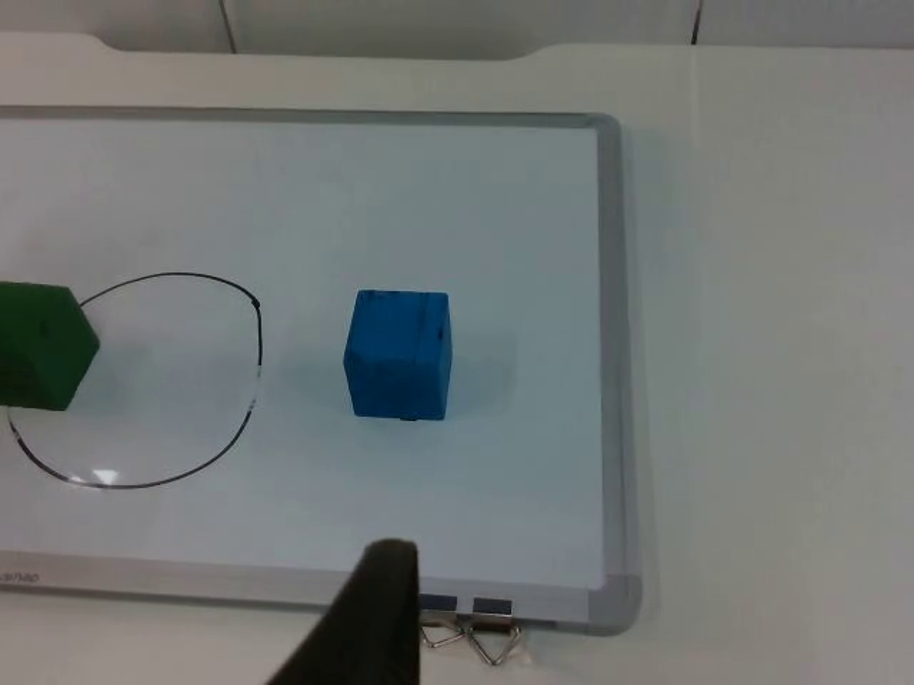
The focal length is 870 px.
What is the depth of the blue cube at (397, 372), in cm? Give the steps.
Physical size ≈ 6.7 cm
Edges: (396, 417), (400, 291)
Size in pixels = √((400 - 396)² + (417 - 291)²) = 126 px
Depth = focal length · physical size / size in pixels = 870 · 6.7 / 126 = 46.3 cm
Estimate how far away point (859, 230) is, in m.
0.557
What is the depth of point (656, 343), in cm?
50.4
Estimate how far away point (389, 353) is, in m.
0.433
